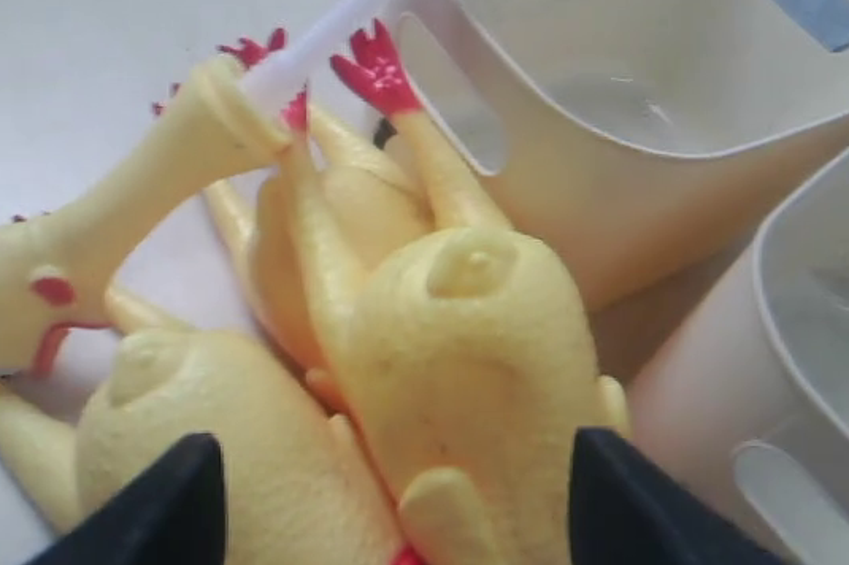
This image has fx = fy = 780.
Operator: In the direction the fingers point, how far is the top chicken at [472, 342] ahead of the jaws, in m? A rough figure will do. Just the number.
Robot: 0.10
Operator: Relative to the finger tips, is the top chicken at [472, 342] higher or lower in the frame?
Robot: Higher.
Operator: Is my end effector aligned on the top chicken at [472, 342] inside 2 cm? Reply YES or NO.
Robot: NO.
